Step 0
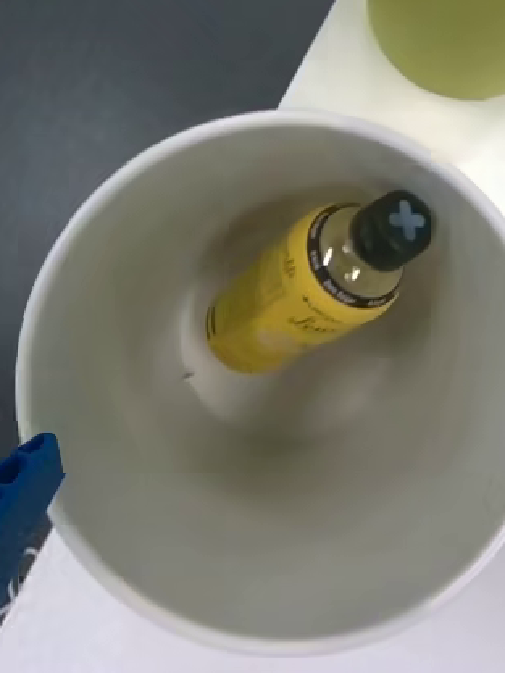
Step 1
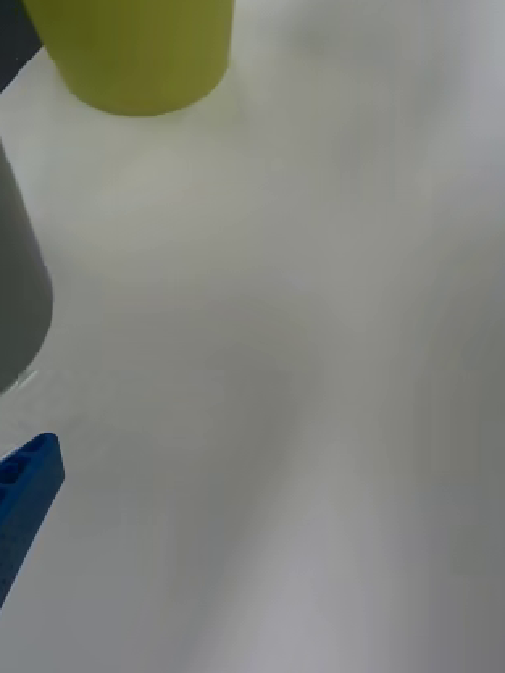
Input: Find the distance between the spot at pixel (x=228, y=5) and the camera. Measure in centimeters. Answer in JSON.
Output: {"result_cm": 49.1}
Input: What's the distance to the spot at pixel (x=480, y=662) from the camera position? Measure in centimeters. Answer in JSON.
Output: {"result_cm": 36.4}
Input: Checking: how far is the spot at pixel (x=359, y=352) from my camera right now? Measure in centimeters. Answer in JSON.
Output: {"result_cm": 44.2}
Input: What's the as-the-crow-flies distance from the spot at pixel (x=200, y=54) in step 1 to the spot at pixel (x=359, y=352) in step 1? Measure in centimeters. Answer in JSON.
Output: {"result_cm": 27.3}
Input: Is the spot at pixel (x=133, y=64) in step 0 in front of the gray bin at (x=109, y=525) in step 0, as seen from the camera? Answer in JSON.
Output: {"result": false}
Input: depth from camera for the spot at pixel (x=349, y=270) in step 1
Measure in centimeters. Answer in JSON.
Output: {"result_cm": 47.0}
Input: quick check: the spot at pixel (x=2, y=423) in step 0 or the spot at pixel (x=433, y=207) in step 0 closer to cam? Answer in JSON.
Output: {"result": "spot at pixel (x=433, y=207) in step 0"}
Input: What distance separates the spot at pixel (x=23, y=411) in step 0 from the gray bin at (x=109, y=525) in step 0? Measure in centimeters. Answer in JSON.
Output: {"result_cm": 6.0}
